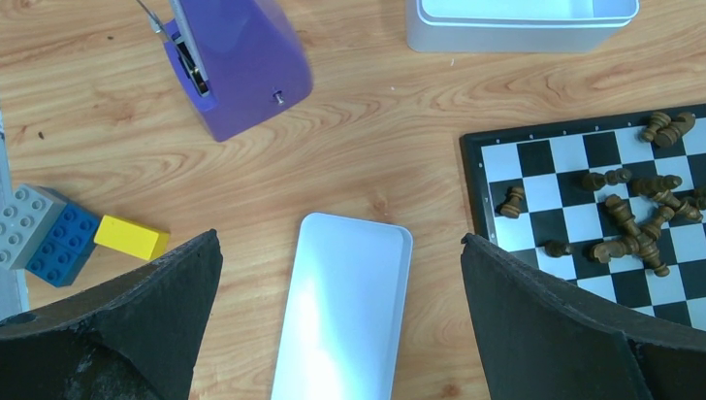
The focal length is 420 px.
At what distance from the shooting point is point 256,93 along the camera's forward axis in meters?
0.34

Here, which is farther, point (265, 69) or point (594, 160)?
point (594, 160)

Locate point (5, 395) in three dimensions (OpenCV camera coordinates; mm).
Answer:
(-46, 26, 55)

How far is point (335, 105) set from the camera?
39.4 cm

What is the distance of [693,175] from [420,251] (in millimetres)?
263

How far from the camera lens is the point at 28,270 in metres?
0.34

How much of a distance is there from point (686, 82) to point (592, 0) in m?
0.12

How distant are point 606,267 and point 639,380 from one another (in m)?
0.36

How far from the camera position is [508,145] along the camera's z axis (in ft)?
1.25

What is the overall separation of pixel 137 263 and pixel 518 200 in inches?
13.42

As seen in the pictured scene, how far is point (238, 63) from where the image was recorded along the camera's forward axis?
29.1 centimetres

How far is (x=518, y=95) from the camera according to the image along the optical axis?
1.327ft

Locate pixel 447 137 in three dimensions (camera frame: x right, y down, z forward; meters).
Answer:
(0.089, -0.059, 0.396)

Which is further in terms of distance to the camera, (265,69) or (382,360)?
(382,360)

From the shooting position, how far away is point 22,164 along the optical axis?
1.220ft

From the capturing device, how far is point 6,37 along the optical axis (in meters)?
0.38

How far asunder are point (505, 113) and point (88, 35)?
0.40 metres

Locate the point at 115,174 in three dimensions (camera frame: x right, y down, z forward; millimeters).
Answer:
(-216, -23, 376)

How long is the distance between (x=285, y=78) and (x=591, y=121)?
0.28m

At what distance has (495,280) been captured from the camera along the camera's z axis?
0.12 meters

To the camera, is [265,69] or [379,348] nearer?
[265,69]

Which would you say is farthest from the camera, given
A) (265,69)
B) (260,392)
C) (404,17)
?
(404,17)

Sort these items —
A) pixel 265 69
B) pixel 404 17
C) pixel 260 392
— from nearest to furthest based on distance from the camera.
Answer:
1. pixel 265 69
2. pixel 260 392
3. pixel 404 17
